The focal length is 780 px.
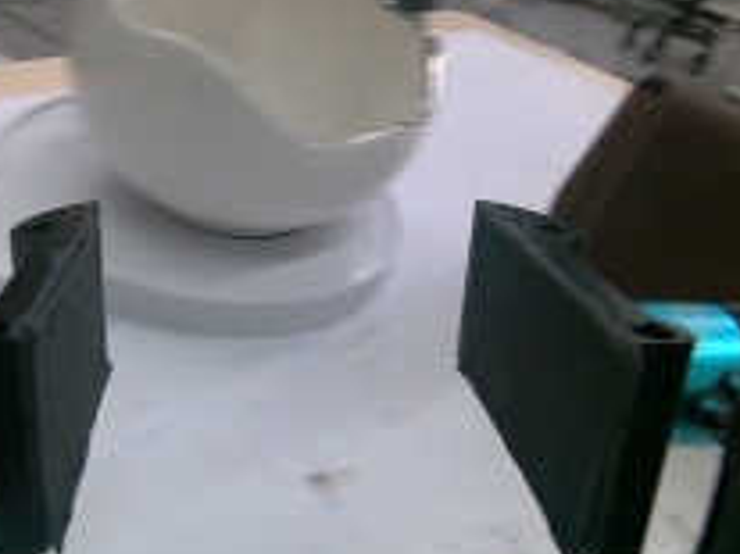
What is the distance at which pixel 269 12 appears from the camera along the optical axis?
327mm

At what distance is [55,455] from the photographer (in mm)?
78

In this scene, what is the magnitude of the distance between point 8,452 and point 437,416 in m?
0.205

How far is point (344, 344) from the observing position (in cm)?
28.1

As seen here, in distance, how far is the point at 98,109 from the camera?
25.0cm

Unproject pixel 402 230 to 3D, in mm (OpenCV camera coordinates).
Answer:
(13, -21, 363)

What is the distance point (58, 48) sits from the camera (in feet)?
6.348

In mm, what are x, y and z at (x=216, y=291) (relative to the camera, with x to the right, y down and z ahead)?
(-53, 5, 261)

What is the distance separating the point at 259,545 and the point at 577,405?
0.139 meters

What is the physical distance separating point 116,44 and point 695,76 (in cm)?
351.1

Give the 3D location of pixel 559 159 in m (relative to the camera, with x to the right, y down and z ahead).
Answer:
(0.110, -0.071, 0.495)

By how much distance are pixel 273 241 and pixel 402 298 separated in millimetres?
57

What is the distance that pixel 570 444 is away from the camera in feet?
0.288

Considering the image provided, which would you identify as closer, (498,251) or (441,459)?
(498,251)

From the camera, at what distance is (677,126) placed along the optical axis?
0.284 meters

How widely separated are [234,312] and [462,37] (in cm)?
47.2

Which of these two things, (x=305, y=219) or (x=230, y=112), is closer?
(x=230, y=112)

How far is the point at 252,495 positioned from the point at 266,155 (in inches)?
4.06

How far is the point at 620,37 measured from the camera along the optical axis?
3.661 meters

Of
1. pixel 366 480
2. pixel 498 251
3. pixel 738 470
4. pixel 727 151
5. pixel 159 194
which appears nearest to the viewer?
pixel 738 470

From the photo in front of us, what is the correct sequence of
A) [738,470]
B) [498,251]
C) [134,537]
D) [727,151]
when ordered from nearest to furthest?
[738,470], [498,251], [134,537], [727,151]

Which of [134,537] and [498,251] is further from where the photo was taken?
[134,537]

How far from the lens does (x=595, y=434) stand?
0.083m
